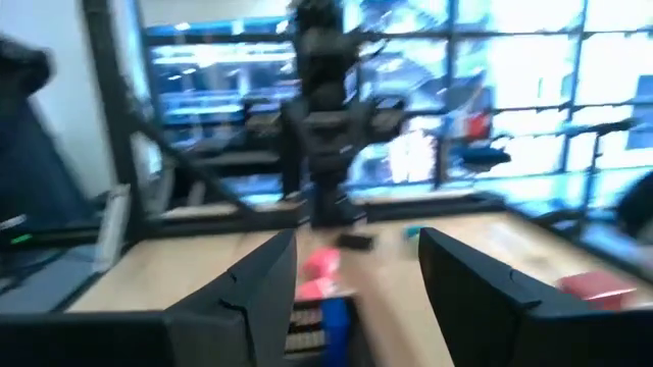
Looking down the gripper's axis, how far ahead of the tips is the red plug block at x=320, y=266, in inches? 11.0 in
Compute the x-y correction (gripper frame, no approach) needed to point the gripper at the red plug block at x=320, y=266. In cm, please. left: 2.7 cm, then down: 20.3 cm
